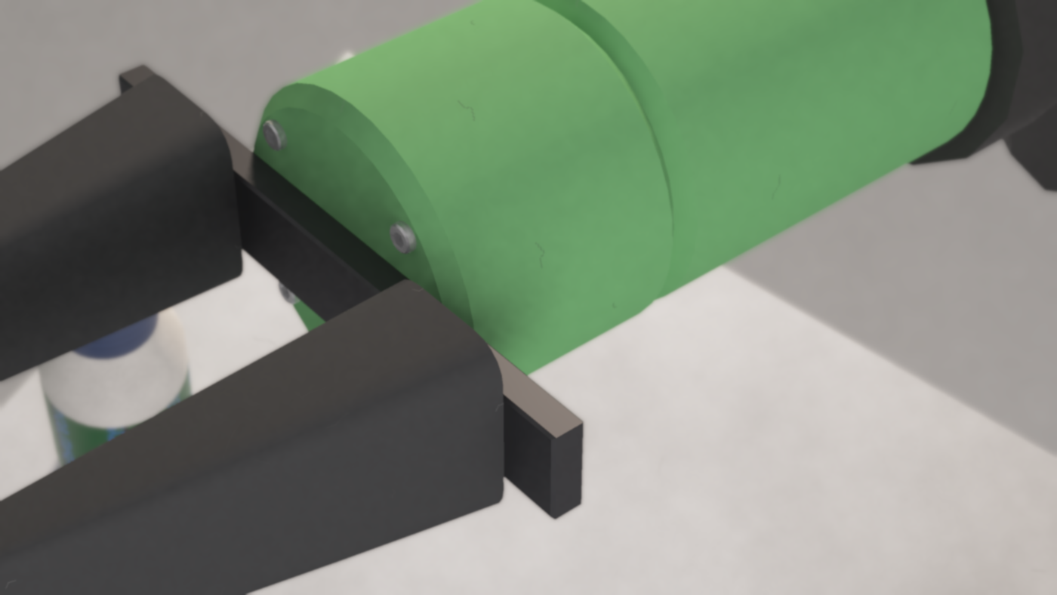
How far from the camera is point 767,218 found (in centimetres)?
36.0

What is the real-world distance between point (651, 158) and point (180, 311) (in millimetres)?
398

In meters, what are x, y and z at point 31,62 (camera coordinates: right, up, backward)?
(-0.453, 0.214, -1.937)

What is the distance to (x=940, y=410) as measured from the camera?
0.708 metres

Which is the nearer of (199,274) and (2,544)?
(2,544)

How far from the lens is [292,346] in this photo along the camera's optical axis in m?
0.301

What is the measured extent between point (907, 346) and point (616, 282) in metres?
1.527

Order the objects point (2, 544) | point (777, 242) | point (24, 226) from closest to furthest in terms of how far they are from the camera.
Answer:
point (2, 544) < point (24, 226) < point (777, 242)

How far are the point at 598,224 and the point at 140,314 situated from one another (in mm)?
77

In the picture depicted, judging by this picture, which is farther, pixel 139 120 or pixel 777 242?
pixel 777 242

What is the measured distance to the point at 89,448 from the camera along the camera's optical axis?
627mm

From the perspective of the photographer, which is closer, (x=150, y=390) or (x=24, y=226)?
(x=24, y=226)

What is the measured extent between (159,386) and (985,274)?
1370 millimetres

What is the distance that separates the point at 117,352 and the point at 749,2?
0.296m

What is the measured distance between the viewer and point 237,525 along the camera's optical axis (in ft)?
0.956

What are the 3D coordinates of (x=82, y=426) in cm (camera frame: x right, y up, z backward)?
(-13.0, -3.7, -61.7)

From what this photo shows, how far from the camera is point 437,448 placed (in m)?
0.302

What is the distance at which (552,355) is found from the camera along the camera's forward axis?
343mm

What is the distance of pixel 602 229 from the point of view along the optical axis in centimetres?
33.1

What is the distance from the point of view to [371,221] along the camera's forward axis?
326mm

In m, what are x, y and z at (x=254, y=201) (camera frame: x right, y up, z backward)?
(-0.044, 0.015, -0.343)

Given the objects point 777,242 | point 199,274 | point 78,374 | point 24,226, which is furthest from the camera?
point 777,242

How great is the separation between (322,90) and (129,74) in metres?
0.054
